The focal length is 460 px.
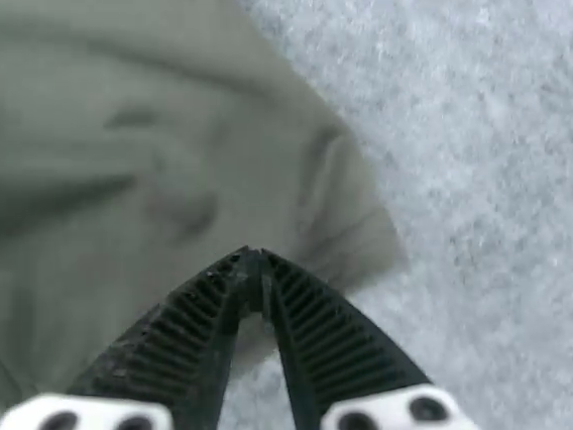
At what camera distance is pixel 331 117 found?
16.8 centimetres

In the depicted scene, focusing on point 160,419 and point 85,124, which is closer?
point 160,419

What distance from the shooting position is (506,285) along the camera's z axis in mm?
202

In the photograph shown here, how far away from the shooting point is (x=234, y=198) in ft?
0.568

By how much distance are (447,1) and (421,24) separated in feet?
0.039

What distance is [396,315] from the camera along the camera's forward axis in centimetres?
20.1

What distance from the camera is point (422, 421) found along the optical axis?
78 mm

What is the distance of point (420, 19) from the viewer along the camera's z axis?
6.33 inches

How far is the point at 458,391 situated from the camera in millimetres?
219

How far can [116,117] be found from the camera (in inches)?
6.19

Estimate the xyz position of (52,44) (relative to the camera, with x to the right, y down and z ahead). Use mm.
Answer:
(-75, -55, 147)

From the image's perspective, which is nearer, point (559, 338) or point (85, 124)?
point (85, 124)

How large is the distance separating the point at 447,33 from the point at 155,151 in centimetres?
11.3

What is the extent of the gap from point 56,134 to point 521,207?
18.0cm

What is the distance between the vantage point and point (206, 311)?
10.7cm

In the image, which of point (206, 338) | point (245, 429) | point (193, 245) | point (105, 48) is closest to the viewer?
point (206, 338)

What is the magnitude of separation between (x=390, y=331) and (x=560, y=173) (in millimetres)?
97

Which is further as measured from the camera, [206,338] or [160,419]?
[206,338]

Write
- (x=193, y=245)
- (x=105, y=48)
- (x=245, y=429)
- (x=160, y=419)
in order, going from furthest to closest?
(x=245, y=429)
(x=193, y=245)
(x=105, y=48)
(x=160, y=419)

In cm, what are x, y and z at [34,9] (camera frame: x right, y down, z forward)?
(-8.1, -6.6, 14.6)

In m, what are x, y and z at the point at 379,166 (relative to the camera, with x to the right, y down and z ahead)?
(0.036, -0.019, 0.177)

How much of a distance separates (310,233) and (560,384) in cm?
15.2

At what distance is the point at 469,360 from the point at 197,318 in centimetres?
15.8
